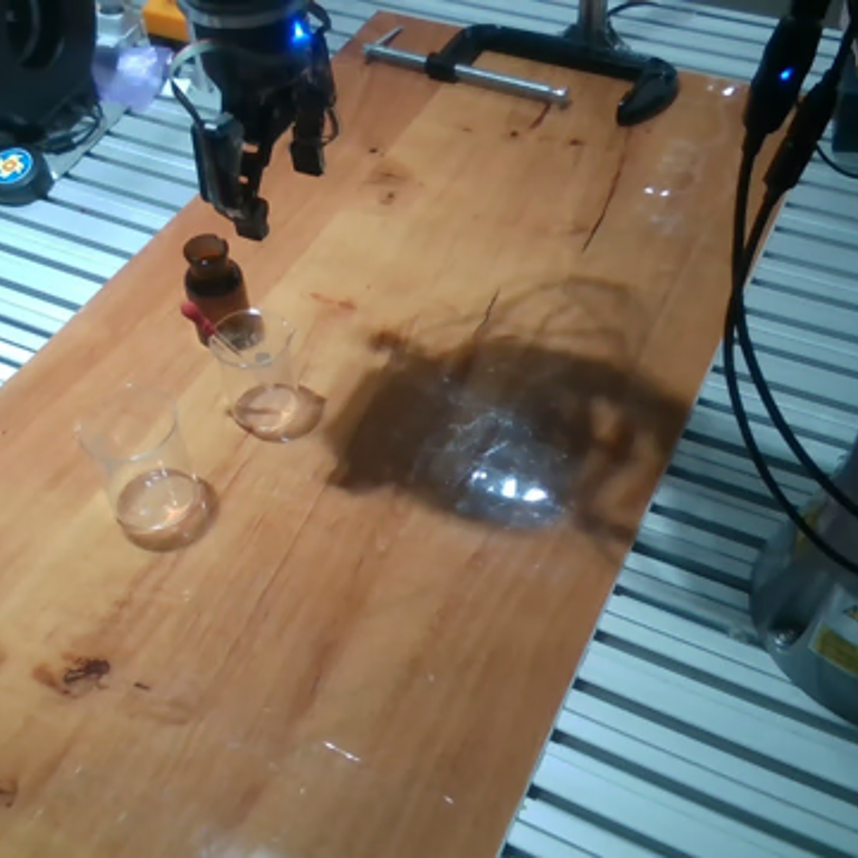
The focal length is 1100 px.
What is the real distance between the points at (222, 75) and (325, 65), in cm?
10.8
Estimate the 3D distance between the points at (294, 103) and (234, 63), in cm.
7.1
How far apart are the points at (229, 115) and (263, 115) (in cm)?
2.7
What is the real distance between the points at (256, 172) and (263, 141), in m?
0.023
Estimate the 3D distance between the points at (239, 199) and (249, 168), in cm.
2.4
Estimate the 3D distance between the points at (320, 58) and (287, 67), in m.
0.083
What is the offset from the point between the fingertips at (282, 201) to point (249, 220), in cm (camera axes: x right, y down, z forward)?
-1.8, 2.3, -4.8
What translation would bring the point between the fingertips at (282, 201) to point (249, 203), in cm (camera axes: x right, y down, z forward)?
-1.6, 1.3, -5.5
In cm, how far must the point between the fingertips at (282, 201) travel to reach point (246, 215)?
6.0
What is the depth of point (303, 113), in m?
0.786
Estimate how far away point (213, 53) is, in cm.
70.8
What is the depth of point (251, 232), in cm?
79.1
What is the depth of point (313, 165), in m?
0.848
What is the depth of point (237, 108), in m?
0.731
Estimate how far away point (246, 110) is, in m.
0.731
